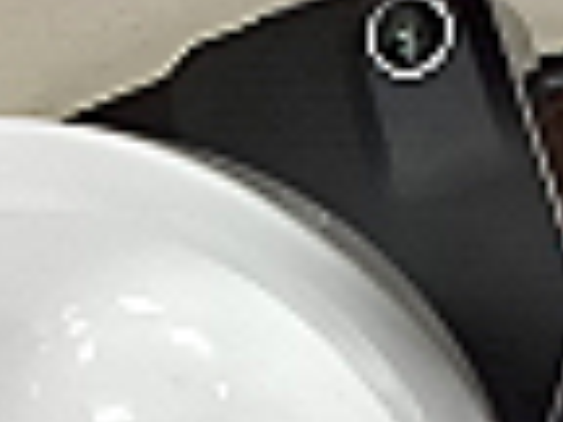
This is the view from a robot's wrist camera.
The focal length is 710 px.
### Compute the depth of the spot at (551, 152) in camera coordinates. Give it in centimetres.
43.1

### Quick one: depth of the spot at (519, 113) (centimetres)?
40.6

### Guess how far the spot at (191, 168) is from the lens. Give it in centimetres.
15.8

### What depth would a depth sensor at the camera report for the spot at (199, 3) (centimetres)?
84.2

